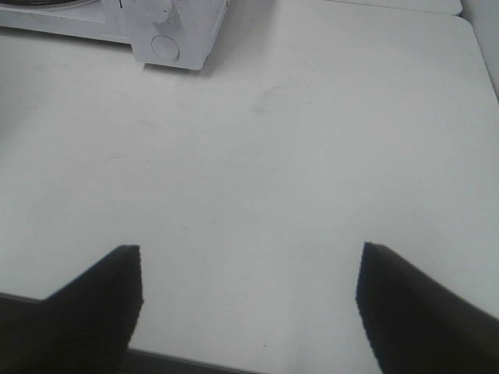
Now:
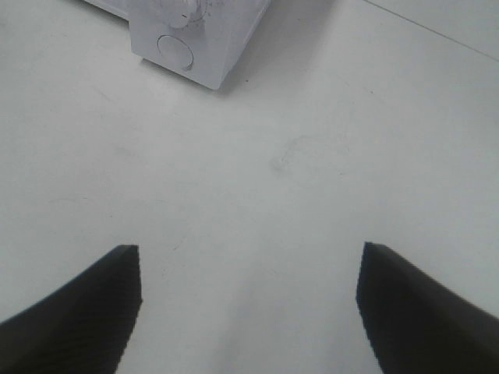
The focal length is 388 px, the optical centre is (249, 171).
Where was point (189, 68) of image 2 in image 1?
[177, 58]
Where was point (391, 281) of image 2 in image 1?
on the gripper
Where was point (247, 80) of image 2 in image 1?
[222, 63]
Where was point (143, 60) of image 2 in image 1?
[145, 65]
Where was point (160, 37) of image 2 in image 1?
[152, 39]
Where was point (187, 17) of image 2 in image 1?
[167, 11]
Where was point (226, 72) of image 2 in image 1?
[204, 55]
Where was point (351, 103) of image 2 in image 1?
[303, 60]
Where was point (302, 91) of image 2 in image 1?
[265, 61]
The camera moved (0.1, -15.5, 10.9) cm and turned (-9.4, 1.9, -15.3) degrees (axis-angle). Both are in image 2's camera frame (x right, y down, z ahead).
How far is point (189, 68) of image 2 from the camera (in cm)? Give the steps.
Match in image 1: (177, 58)
Lens distortion: small
With the camera's turn undone = (177, 58) rotated by (9.4, -1.9, 15.3) degrees = (202, -34)
Parallax in y = -34 - 68 = -102 px
Pixels from centre = -34 - 171 = -205 px
Depth = (focal length * move down - pixels from centre * move ahead) / parallax = (388 * (-15.5) - (-205) * 10.9) / (-102) = (-6014 - (-2234.5)) / (-102) = -3779.5 / (-102) = 37.1 cm
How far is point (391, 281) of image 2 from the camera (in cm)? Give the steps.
Match in image 1: it moves with the camera, so can't triangulate
Estimated depth ≈ 9.8 cm
